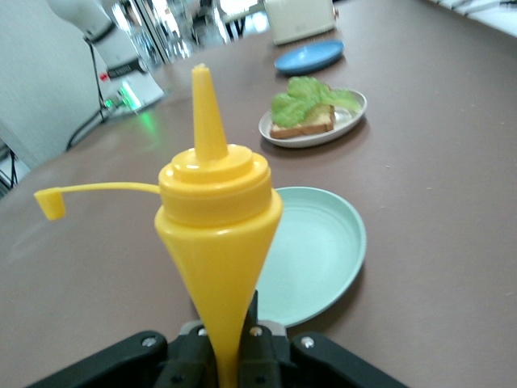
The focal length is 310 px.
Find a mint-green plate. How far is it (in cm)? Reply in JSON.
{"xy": [315, 259], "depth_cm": 33.3}
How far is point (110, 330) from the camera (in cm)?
35.3
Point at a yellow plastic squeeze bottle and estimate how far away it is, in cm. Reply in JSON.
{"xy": [218, 218], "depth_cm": 9.7}
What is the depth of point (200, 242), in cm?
9.7
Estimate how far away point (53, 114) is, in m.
1.136
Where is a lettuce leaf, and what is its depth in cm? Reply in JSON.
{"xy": [292, 107], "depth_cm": 58.6}
